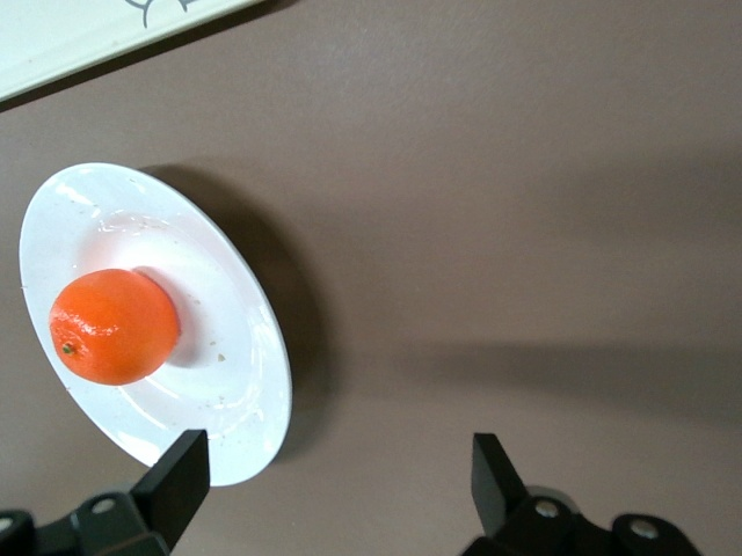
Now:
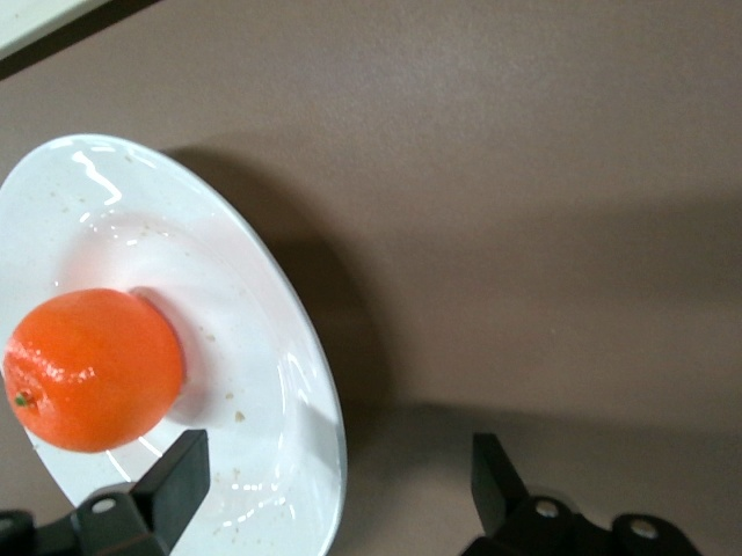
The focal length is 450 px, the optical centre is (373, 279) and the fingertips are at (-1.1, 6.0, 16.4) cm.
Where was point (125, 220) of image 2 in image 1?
[128, 218]
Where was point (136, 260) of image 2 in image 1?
[137, 246]
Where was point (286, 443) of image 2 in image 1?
[255, 372]
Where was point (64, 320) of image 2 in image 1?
[92, 293]
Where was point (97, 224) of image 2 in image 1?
[107, 221]
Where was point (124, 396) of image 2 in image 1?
[138, 344]
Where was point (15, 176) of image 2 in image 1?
[42, 190]
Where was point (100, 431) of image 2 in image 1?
[123, 368]
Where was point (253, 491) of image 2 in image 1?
[234, 407]
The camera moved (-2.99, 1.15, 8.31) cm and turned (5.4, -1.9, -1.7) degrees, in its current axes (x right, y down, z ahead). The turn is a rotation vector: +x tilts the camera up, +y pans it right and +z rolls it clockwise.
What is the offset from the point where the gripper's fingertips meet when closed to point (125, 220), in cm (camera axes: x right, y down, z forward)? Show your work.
Match in image 1: (128, 218)
Lens distortion: small
Corrected for the turn = (128, 218) rotated by (-5.4, 1.9, 1.7) degrees = (150, 255)
Parallax in y = 255 − 220 = 35 px
Pixels from centre = 255 − 279 = -24 px
Depth = (focal length × move down − pixels from centre × move ahead) / parallax = (450 × 1.15 − (-24) × 8.31) / 35 = (517.5 − (-199.44)) / 35 = 716.94 / 35 = 20.5 cm
Right of the camera = (x − centre x) × depth / focal length = (125 − 373) × 20.5 / 450 = -11.3 cm
Down from the camera = (y − centre y) × depth / focal length = (220 − 279) × 20.5 / 450 = -2.7 cm
Offset = (right, down, depth) − fingertips = (-11.3, -2.7, 20.5) − (-1.1, 6.0, 16.4) = (-10.2, -8.7, 4.1) cm
Between the fingers? no
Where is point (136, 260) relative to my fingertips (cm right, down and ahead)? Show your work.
Match in image 1: (137, 246)
Lens distortion: small
Corrected for the turn = (137, 246) rotated by (-5.4, 1.9, 1.7) degrees = (157, 282)
Parallax in y = 282 − 260 = 22 px
Pixels from centre = 282 − 279 = 3 px
Depth = (focal length × move down − pixels from centre × move ahead) / parallax = (450 × 1.15 − 3 × 8.31) / 22 = (517.5 − 24.93) / 22 = 492.57 / 22 = 22.4 cm
Right of the camera = (x − centre x) × depth / focal length = (136 − 373) × 22.4 / 450 = -11.8 cm
Down from the camera = (y − centre y) × depth / focal length = (260 − 279) × 22.4 / 450 = -0.9 cm
Offset = (right, down, depth) − fingertips = (-11.8, -0.9, 22.4) − (-1.1, 6.0, 16.4) = (-10.7, -6.9, 6.0) cm
Between the fingers? no
